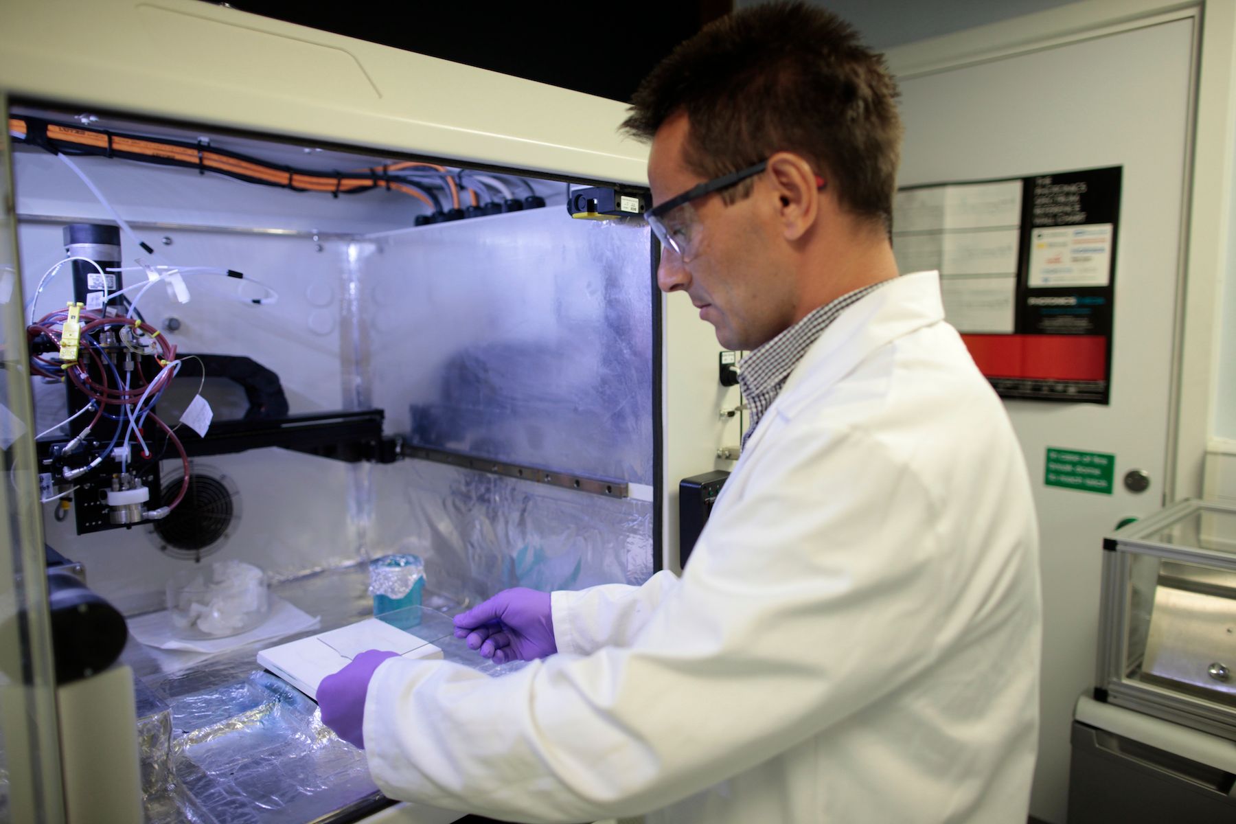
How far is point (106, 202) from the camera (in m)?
1.258
